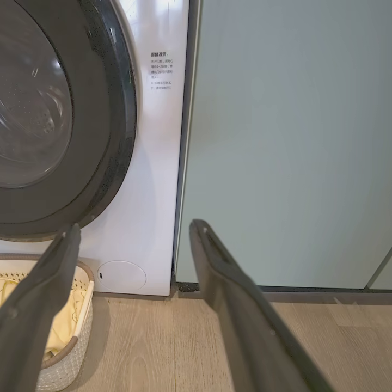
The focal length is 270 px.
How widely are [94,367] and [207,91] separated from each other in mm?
541

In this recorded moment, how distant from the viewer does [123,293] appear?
0.647 m

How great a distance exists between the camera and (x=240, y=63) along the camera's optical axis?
37.1cm

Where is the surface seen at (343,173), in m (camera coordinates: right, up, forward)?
(0.237, 0.036, 0.495)

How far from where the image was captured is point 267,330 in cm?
6.7

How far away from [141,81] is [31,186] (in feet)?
0.815

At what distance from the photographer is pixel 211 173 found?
18.12 inches

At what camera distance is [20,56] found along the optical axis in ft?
1.074

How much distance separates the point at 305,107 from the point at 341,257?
342mm

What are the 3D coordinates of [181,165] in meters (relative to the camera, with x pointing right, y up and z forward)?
(-0.026, 0.051, 0.449)

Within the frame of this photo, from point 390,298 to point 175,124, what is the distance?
687mm

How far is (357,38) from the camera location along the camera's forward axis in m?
0.381

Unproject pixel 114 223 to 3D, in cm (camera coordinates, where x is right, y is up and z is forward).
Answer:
(-15.5, -5.4, 49.7)

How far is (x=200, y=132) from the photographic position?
416 millimetres

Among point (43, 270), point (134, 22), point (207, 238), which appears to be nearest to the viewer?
point (43, 270)

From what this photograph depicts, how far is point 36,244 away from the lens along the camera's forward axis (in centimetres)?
51.1

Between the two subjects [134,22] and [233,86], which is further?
[233,86]

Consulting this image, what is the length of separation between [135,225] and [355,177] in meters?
0.386

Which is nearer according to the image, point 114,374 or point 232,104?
point 232,104

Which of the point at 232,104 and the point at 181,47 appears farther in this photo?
the point at 232,104

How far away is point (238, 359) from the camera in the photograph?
7.0 centimetres

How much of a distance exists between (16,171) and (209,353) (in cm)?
52.3

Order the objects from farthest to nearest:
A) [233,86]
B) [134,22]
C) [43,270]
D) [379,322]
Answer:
[379,322]
[233,86]
[134,22]
[43,270]
